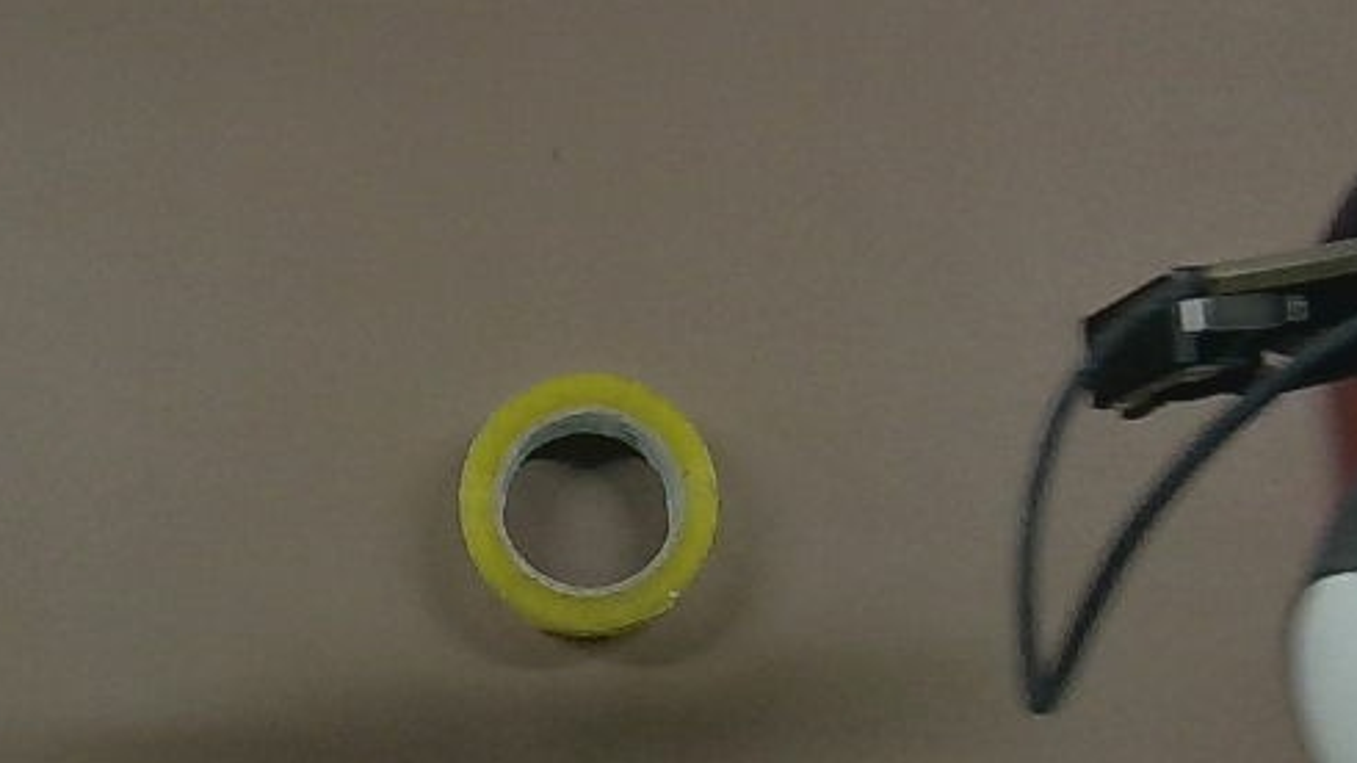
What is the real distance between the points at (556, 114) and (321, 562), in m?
0.23
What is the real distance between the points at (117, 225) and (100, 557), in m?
0.15
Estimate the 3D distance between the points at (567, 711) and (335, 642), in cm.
10.9
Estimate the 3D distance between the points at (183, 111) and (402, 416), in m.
0.18
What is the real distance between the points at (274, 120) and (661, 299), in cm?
19.8
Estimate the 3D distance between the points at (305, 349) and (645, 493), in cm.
17.0
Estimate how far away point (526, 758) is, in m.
0.84
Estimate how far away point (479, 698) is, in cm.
85.0
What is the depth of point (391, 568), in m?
0.85
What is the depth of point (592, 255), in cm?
87.5
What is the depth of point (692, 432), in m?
0.83
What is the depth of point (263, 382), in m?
0.87
